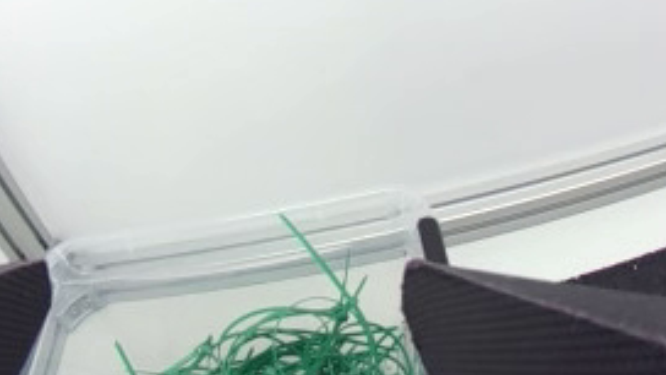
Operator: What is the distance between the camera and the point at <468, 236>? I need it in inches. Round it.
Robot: The camera is 22 inches from the point at <468, 236>.
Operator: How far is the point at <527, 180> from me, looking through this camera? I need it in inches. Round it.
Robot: Depth: 22 inches.
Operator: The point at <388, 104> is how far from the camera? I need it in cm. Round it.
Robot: It's roughly 49 centimetres from the lens.
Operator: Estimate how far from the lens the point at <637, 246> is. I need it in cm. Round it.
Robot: It's 50 centimetres away.
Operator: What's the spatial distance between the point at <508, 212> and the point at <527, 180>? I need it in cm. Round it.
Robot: About 4 centimetres.
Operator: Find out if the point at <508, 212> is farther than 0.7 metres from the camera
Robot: No
